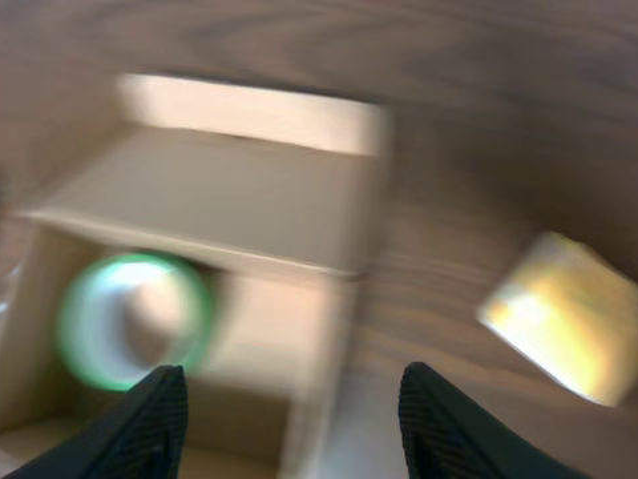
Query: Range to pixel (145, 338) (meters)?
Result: 0.323m
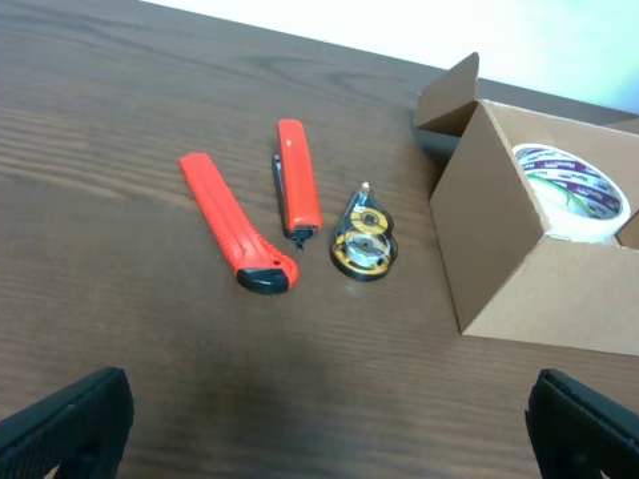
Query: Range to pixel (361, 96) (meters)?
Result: 0.482m
